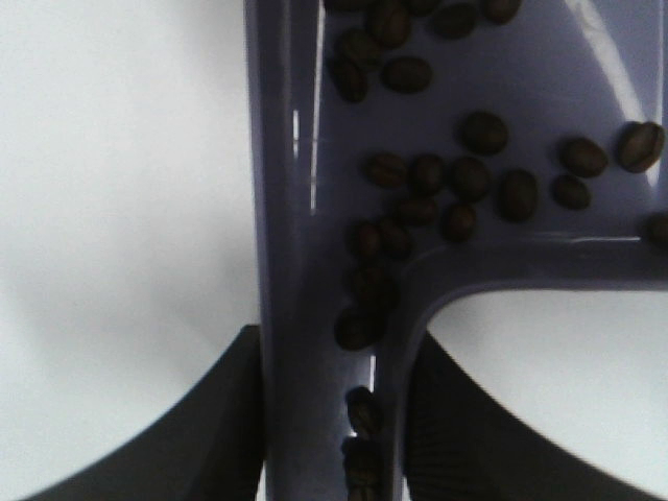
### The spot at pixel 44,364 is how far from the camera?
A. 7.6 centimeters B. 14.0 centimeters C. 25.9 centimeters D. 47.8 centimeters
B. 14.0 centimeters

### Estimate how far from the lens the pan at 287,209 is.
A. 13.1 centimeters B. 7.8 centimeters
A. 13.1 centimeters

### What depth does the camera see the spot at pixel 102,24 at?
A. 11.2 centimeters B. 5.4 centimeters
A. 11.2 centimeters

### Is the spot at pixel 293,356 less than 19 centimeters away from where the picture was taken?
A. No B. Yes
B. Yes

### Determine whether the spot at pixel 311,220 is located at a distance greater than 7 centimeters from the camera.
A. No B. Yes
B. Yes

